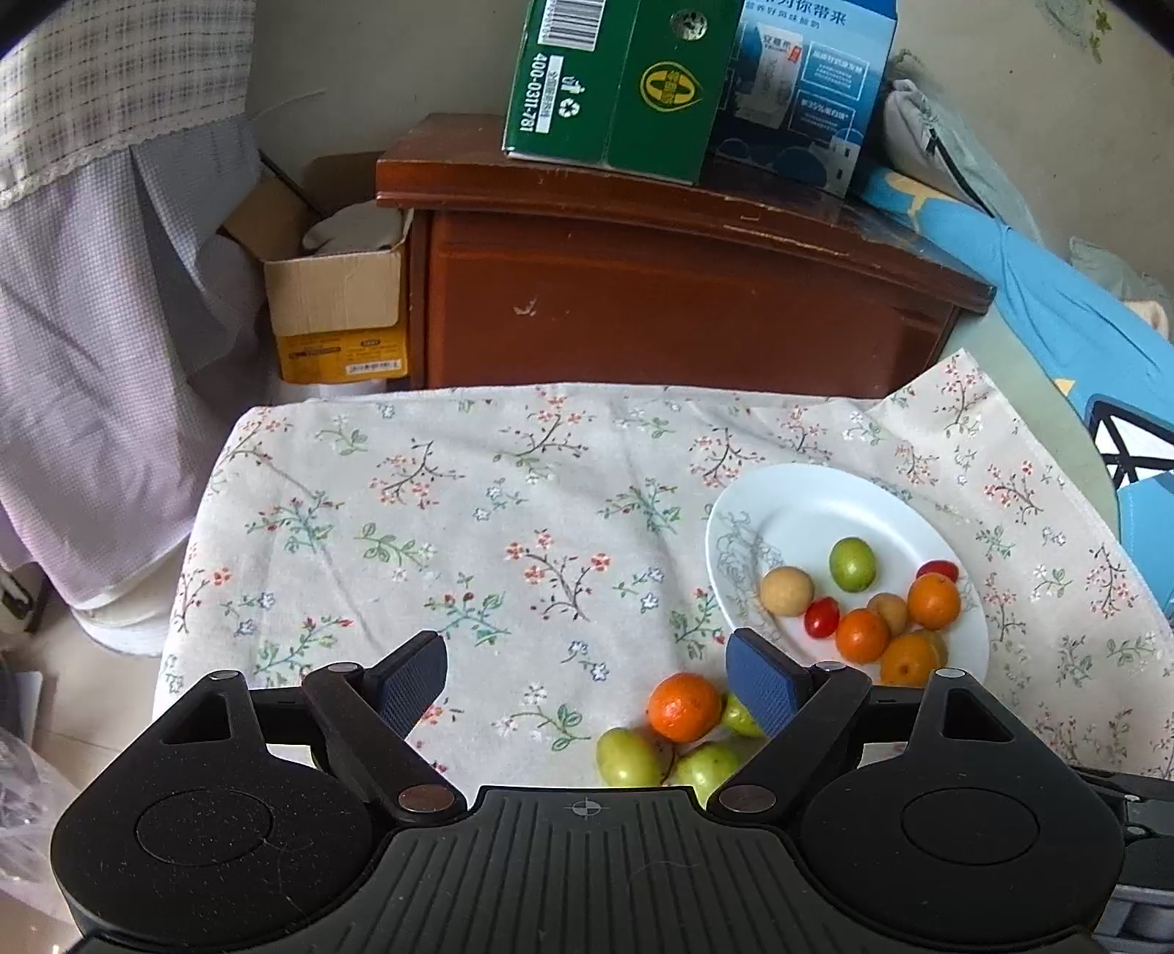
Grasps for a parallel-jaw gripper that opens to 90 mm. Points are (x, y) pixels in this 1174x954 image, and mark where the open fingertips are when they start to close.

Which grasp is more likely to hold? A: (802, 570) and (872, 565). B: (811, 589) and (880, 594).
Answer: A

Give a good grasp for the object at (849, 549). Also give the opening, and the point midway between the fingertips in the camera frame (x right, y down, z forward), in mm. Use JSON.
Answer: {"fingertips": [[798, 575], [878, 569]], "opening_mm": 65, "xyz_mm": [153, 39, 306]}

